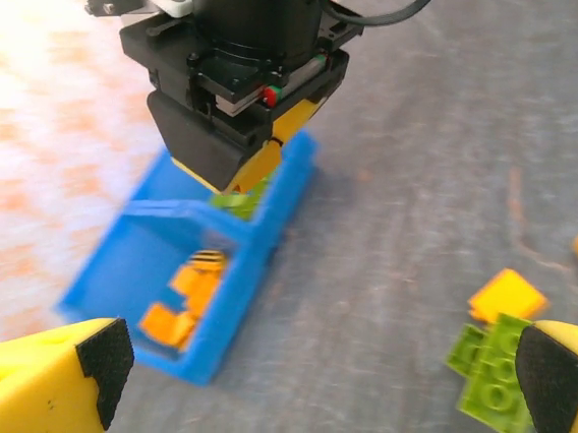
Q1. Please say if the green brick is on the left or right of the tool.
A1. Right

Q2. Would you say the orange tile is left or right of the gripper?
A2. Right

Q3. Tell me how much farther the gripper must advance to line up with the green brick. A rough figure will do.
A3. Approximately 97mm

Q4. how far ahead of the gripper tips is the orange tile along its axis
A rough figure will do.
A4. Approximately 152mm

